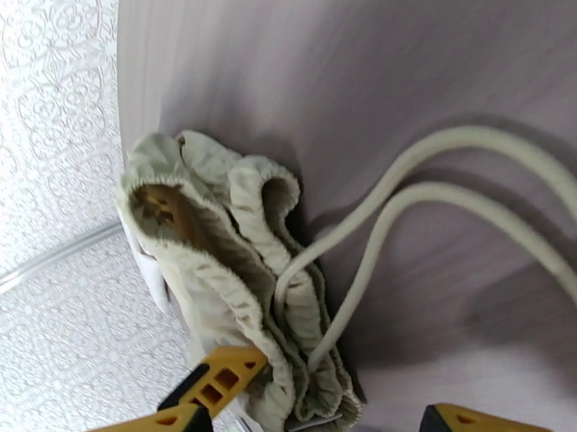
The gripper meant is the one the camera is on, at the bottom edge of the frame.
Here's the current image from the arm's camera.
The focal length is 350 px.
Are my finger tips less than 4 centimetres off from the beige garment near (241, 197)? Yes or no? No
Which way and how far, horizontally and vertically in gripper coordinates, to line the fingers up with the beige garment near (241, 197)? 3.4 centimetres to the left, then 4.2 centimetres up
